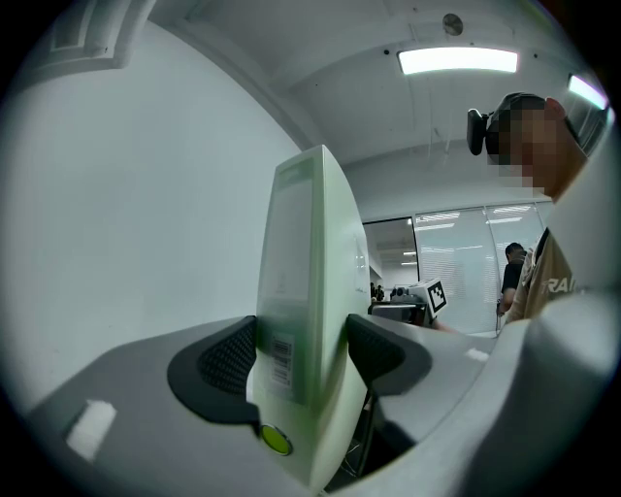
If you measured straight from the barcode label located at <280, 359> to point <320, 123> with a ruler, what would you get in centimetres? A straight line from the barcode label located at <280, 359> to point <320, 123> would be 260.9 centimeters long.
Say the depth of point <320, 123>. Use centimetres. The range from the camera to point <320, 123> is 182.2 centimeters.
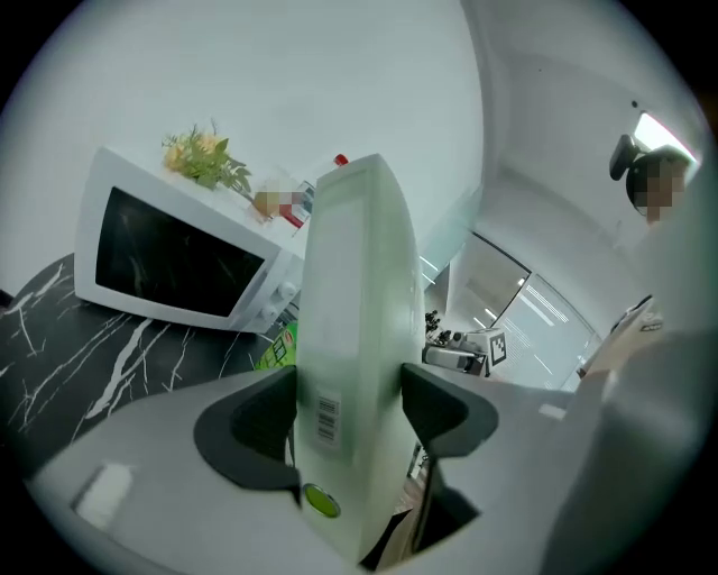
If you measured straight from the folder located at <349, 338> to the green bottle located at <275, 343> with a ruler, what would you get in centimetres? A straight line from the folder located at <349, 338> to the green bottle located at <275, 343> would be 29.2 centimeters long.
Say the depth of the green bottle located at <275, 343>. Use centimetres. The range from the camera to the green bottle located at <275, 343> is 31.0 centimeters.
